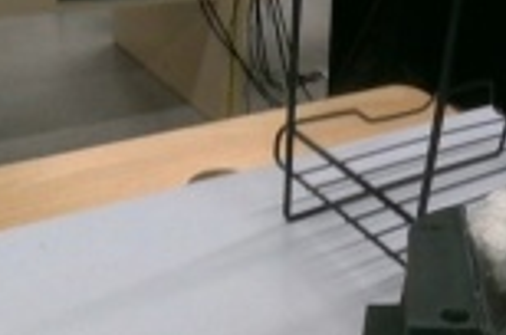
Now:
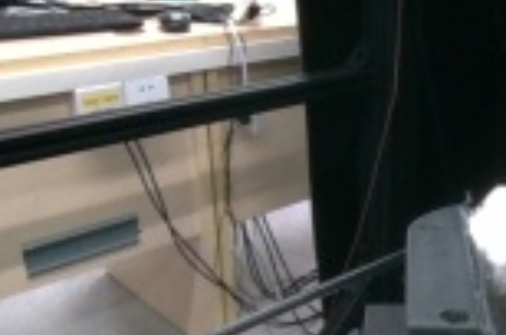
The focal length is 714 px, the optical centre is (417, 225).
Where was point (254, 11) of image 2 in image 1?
out of view
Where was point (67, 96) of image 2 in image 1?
out of view
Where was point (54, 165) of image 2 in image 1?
out of view
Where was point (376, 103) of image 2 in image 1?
out of view
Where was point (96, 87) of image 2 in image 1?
out of view
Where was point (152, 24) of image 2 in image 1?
out of view
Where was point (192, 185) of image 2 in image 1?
out of view
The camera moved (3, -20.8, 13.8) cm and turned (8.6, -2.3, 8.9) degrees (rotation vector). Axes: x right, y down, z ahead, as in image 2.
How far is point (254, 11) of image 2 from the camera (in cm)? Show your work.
Same point in image 1: out of view, so can't triangulate
Depth: about 153.7 cm
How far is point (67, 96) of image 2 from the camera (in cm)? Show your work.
Same point in image 1: out of view, so can't triangulate
Depth: about 117.8 cm
